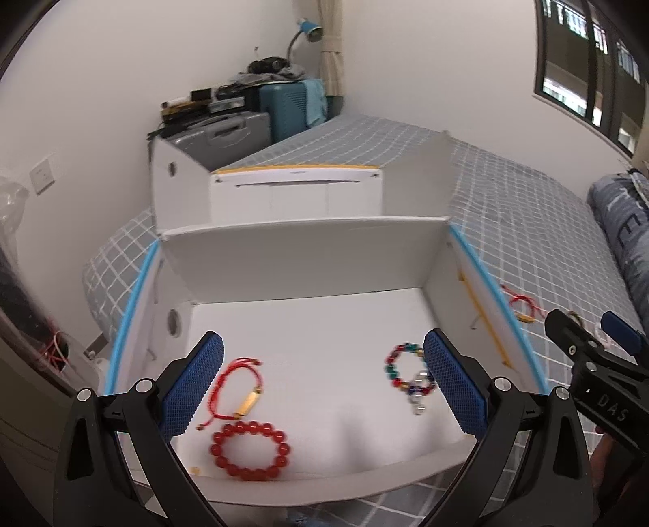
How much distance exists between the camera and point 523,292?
1.150 feet

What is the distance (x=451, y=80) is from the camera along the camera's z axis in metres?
0.801

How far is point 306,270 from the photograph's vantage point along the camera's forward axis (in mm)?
293

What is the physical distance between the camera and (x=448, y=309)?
0.915 feet

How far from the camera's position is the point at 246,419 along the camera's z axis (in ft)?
0.692

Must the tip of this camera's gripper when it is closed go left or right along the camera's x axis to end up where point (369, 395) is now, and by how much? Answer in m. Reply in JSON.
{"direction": "right", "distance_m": 0.050}

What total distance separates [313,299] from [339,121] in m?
1.044

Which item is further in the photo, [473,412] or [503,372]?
[503,372]

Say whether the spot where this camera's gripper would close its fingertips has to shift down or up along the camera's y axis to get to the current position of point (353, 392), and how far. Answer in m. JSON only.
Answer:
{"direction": "down", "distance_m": 0.099}

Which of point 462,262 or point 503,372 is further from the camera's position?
point 462,262

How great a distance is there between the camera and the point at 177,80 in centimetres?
63.3

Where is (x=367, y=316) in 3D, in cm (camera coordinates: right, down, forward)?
(5.7, 6.5, 31.0)

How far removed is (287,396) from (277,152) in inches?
29.93

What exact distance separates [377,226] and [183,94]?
3.196 ft

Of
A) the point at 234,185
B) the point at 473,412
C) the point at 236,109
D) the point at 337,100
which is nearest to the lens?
the point at 473,412

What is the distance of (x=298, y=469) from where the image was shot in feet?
0.582

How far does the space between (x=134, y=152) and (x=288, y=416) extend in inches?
38.06

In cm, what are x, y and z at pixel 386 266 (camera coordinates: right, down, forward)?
(8.0, 0.1, 30.6)

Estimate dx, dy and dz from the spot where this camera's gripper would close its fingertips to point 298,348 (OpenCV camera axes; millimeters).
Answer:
(-27, 59, 145)

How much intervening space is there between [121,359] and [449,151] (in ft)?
1.304

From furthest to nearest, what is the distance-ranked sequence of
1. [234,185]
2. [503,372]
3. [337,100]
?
[337,100], [234,185], [503,372]

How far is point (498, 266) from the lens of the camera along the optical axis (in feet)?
1.329

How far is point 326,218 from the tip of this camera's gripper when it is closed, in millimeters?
144

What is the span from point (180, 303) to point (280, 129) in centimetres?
90.6

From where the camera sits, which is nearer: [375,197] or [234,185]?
[234,185]

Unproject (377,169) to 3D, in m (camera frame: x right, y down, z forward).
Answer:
(0.113, -0.200, 0.479)

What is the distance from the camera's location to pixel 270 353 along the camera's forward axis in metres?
0.268
